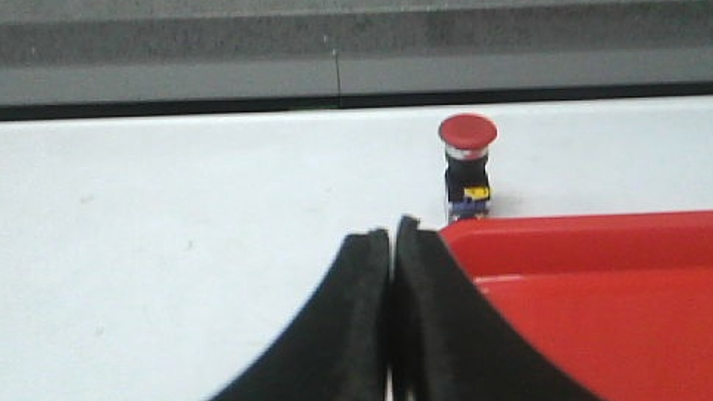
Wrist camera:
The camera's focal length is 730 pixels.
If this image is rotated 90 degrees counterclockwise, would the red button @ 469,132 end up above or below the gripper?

Above.

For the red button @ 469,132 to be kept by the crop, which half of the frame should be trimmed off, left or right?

Left.

